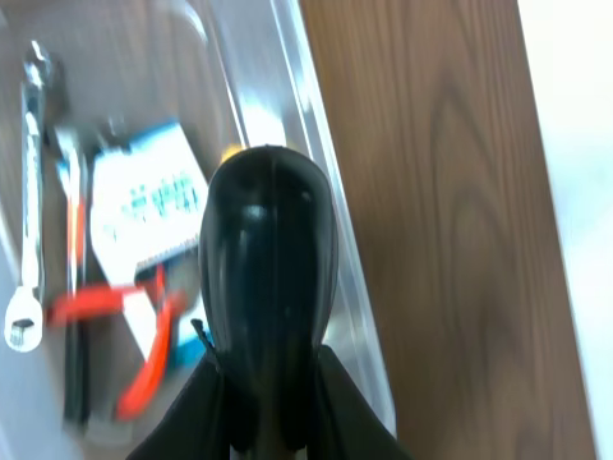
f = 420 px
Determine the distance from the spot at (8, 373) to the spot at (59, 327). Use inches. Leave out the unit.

1.5

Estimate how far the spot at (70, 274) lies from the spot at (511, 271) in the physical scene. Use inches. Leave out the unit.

14.6

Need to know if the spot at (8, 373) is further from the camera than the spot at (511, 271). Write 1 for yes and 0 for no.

0

